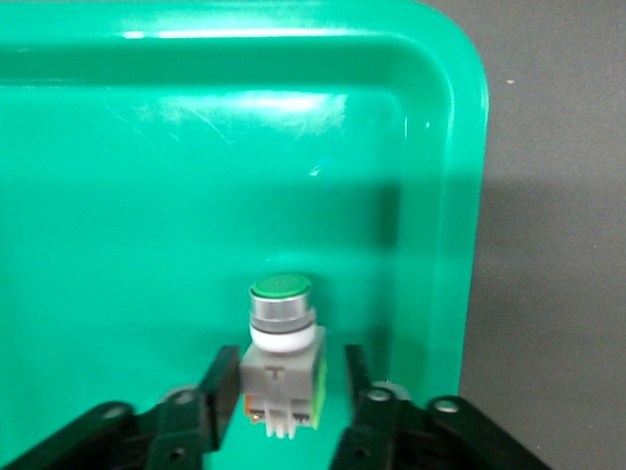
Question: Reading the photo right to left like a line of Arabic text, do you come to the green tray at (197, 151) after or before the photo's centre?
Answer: After

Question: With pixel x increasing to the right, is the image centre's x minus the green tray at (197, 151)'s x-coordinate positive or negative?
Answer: Positive

